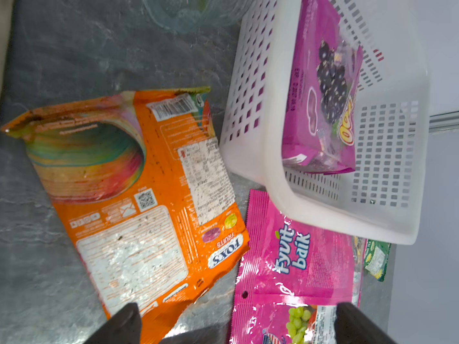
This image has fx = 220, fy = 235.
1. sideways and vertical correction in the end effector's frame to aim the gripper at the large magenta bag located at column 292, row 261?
70 mm to the right and 103 mm down
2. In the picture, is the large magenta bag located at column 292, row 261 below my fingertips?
no
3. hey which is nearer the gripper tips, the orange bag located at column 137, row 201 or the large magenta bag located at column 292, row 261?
the orange bag
